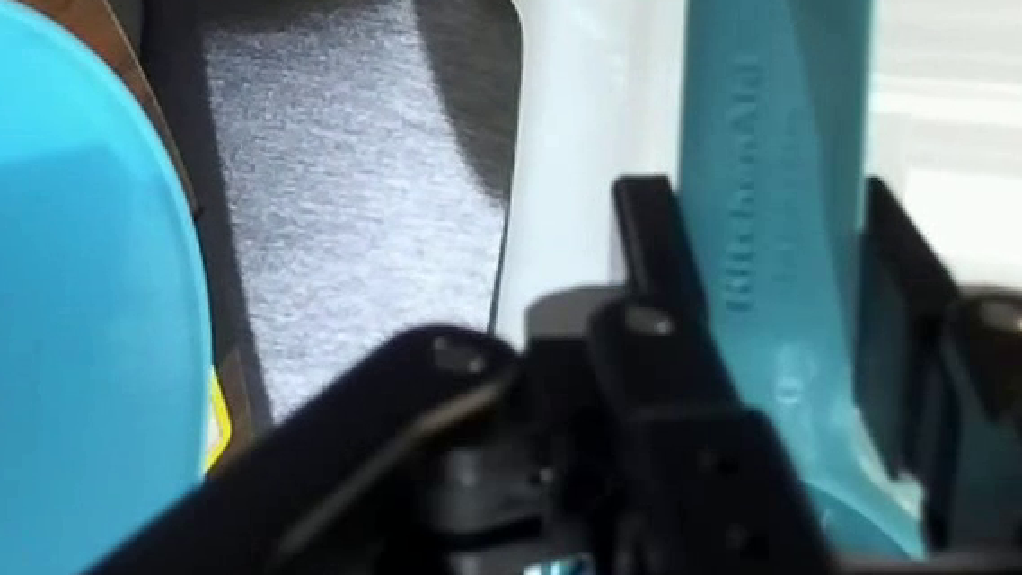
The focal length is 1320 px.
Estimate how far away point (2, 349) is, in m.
0.27
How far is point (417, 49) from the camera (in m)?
1.25
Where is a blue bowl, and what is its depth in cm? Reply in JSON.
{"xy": [79, 363], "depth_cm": 27.5}
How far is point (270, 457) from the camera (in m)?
0.11
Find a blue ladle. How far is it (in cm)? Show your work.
Position in the image: (782, 74)
Edges: (680, 155), (864, 145)
Apparent size = √((864 − 680)² + (155 − 145)²) = 184 px
Actual size ≈ 2.2 cm
Depth = focal length × actual size / apparent size = 1320 × 2.2 / 184 = 15.8 cm
